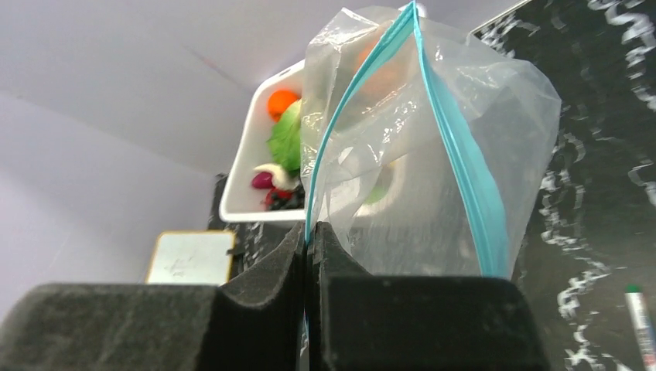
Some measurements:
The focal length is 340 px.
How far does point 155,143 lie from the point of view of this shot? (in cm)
93.8 cm.
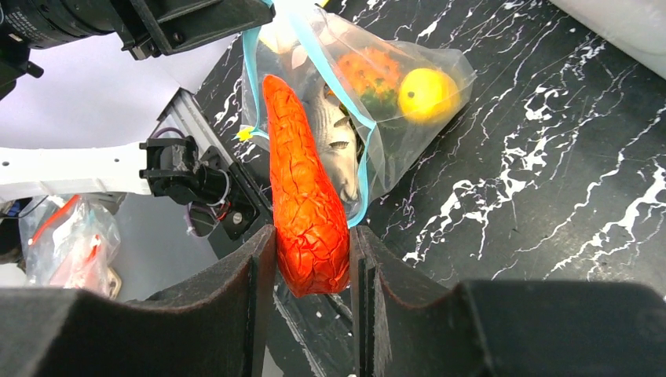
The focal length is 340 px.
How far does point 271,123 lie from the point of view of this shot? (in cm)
18.9 cm.
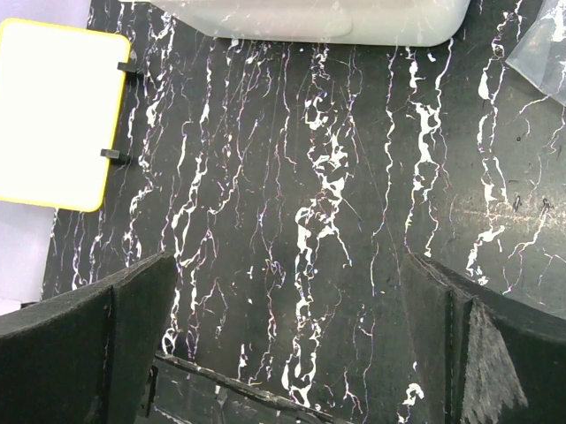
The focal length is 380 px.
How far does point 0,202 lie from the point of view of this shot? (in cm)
72.8 cm.
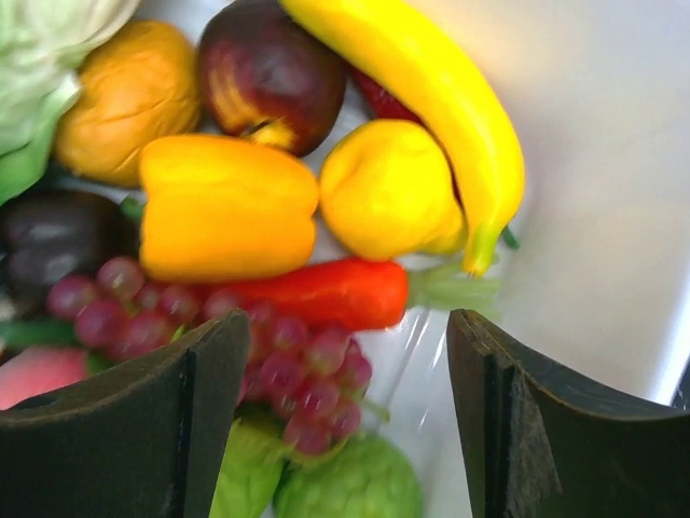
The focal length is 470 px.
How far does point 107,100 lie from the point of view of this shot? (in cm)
21.6 cm.
